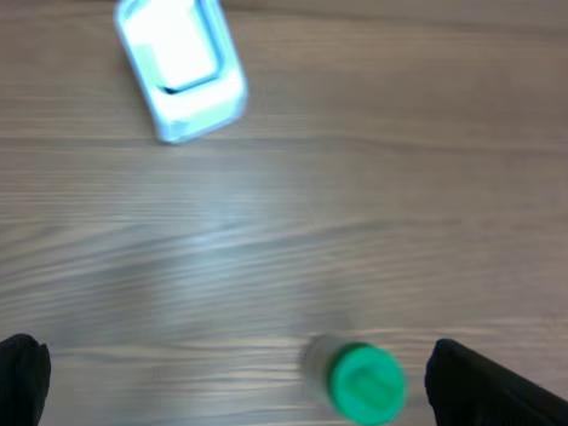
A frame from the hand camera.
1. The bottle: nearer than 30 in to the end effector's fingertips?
Yes
